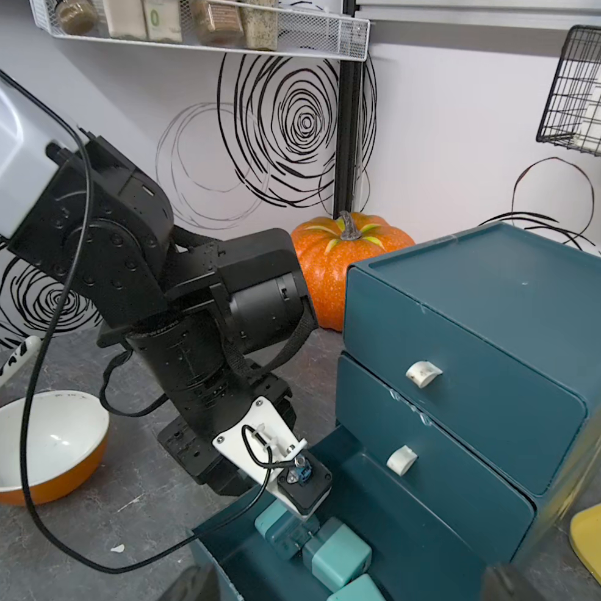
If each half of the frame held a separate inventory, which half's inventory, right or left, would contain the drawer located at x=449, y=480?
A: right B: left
A
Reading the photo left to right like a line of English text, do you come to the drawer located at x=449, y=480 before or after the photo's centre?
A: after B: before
A
